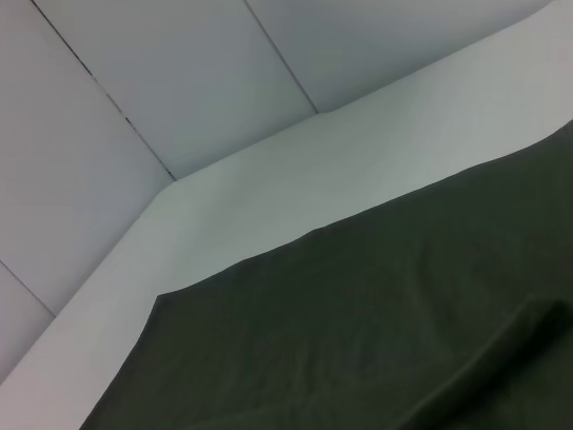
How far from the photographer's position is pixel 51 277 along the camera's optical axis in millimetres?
1062

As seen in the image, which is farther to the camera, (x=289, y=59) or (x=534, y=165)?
(x=289, y=59)

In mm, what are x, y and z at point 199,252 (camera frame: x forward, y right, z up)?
(879, -120, -52)

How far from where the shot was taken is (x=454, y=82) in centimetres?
81.5

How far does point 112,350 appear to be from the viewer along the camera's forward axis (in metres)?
0.789

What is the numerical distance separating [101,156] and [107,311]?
0.376 m

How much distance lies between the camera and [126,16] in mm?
1063

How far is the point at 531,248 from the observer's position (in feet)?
1.526

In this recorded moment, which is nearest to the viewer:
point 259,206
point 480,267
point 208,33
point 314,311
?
point 480,267

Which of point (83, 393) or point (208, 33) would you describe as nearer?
point (83, 393)

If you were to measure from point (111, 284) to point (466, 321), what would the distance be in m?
0.687

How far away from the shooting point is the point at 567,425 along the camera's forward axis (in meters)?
0.331

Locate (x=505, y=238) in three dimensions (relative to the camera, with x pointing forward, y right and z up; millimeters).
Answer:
(492, 167, -18)

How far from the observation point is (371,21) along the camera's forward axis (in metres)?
0.925

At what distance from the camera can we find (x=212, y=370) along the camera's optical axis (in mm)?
599

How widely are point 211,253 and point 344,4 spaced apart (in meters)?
0.408

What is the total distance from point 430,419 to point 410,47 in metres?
0.671

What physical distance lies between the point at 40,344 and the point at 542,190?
0.770 metres

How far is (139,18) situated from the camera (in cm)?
105.8

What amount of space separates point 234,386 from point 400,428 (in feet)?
0.686

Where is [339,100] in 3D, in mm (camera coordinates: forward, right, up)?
(1026, 86, 185)

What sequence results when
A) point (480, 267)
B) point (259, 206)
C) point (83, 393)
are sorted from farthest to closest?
point (259, 206)
point (83, 393)
point (480, 267)

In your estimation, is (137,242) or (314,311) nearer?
(314,311)
